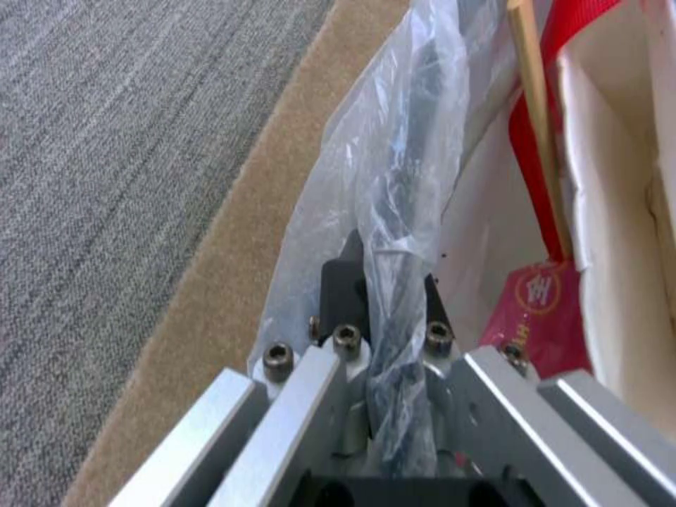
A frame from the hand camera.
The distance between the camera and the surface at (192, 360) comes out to 36.4 cm.
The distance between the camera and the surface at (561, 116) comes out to 11.0 cm.
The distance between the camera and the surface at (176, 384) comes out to 35.4 cm.
